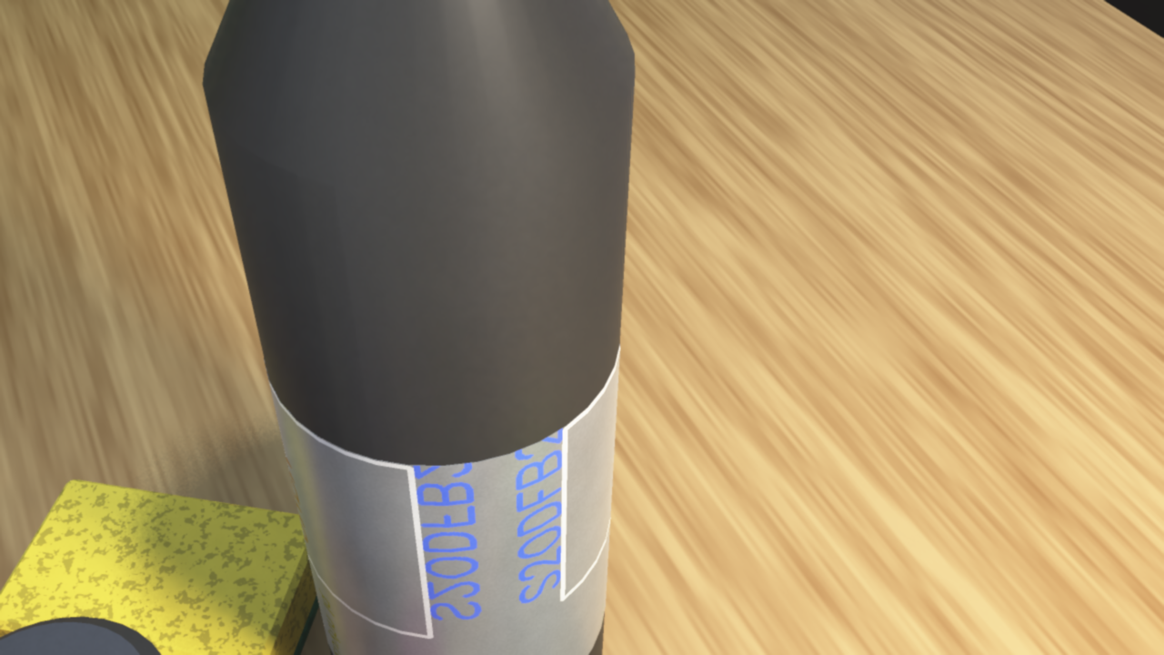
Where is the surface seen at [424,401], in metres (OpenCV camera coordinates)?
(-0.033, 0.016, 0.263)

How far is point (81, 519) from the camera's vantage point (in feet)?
1.372

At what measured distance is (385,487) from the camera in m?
0.285

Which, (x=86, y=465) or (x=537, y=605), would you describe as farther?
(x=86, y=465)

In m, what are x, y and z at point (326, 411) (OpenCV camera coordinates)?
(-0.056, 0.019, 0.274)

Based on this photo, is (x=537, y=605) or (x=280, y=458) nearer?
(x=537, y=605)

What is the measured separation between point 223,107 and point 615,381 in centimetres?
11.8

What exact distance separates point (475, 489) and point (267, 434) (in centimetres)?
22.5

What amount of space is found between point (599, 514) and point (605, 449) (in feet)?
0.080

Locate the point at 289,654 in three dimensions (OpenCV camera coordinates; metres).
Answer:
(-0.095, 0.106, 0.405)

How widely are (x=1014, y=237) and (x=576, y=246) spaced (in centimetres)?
39.0

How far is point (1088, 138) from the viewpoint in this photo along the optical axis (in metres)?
0.643

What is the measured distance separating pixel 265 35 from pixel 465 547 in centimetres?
13.2

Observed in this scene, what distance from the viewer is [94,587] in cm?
39.9

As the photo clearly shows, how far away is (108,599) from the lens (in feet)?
1.299

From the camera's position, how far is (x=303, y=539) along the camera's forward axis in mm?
414

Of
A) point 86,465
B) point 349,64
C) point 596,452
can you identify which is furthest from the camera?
point 86,465

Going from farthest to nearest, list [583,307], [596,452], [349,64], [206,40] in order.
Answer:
[206,40]
[596,452]
[583,307]
[349,64]

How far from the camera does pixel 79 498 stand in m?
0.425

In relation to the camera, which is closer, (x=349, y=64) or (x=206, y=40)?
(x=349, y=64)

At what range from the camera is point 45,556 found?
0.407 metres

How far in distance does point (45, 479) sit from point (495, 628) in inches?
9.07

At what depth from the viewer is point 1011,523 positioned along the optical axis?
1.518 ft
